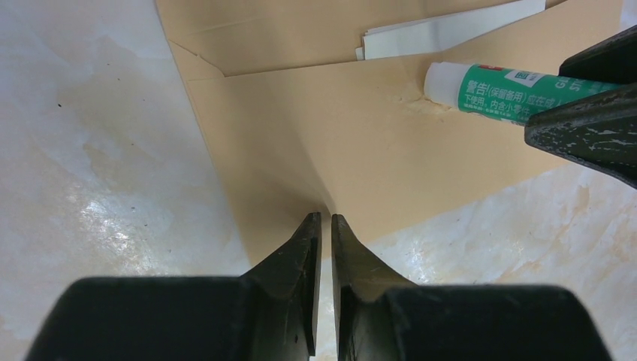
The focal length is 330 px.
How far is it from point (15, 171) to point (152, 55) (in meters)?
0.062

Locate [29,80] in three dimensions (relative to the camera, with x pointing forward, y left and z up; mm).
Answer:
(105, 96, 33)

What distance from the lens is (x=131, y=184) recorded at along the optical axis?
4.88 inches

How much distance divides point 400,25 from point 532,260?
179 mm

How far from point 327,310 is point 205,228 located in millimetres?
80

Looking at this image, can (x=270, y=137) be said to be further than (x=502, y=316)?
Yes

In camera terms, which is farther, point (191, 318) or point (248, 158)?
point (248, 158)

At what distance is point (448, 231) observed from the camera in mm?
183

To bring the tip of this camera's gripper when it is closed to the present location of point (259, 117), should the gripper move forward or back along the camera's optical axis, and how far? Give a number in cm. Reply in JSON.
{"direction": "back", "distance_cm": 1.8}

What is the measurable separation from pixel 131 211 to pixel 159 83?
51 millimetres

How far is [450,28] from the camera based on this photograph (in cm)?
14.6

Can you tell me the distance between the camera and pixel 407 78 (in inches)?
5.76

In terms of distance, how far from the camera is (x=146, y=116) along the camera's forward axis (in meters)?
0.118

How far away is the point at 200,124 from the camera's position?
12.5 cm

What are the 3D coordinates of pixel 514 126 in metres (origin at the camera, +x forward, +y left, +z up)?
(0.175, -0.104, 0.029)

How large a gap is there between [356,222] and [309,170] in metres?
0.038

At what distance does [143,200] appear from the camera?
0.417ft

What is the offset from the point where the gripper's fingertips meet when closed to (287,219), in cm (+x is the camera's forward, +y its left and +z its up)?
(0.0, 1.7, 0.2)

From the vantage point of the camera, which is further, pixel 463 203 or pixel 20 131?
pixel 463 203

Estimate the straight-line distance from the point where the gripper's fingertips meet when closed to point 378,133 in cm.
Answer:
4.8

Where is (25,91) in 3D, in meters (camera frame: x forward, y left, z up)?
(0.105, 0.098, 0.029)

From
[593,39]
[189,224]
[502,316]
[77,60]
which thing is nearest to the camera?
[502,316]

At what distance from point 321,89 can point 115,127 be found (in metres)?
0.079

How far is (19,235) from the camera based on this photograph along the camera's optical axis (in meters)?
0.117

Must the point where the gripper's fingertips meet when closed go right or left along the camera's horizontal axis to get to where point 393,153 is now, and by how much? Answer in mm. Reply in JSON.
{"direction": "right", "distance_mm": 34}

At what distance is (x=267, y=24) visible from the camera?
0.399ft

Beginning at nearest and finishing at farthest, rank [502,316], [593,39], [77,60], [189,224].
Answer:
[502,316] → [77,60] → [189,224] → [593,39]
